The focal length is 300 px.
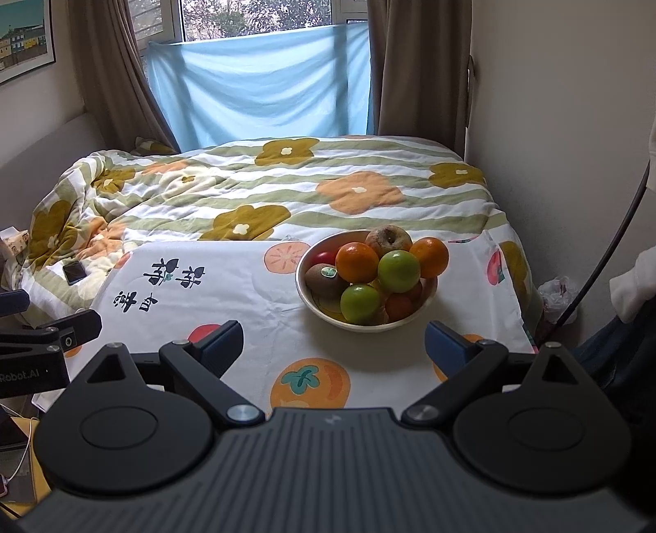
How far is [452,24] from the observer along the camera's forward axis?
109.8cm

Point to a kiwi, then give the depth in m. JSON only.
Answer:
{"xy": [325, 281], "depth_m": 0.412}

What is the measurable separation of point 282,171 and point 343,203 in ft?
1.146

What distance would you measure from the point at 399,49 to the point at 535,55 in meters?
0.685

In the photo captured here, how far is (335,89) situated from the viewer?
152.6 centimetres

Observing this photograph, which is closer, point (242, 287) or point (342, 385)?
point (342, 385)

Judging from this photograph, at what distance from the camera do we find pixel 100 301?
1.408 ft

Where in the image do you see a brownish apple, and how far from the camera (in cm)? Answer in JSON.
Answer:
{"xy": [388, 240], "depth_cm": 43.7}

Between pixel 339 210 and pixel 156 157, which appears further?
pixel 156 157

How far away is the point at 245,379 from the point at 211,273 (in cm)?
21.4

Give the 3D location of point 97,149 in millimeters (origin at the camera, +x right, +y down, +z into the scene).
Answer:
(-1381, -607, 1335)

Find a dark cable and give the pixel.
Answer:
(611,245)

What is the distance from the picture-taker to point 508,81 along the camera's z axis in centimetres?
93.1

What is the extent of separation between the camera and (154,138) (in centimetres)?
157.9

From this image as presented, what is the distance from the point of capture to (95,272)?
77.4 cm

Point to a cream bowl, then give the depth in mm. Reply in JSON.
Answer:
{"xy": [323, 315], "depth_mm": 371}

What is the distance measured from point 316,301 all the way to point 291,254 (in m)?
0.126

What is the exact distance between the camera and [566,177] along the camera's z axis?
722 mm

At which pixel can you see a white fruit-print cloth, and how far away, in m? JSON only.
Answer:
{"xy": [254, 303], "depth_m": 0.437}

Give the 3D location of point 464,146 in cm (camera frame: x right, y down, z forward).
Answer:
(71.0, -56.3, 145.1)

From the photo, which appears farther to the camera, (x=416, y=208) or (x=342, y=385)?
(x=416, y=208)

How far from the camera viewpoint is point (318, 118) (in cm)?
162.5
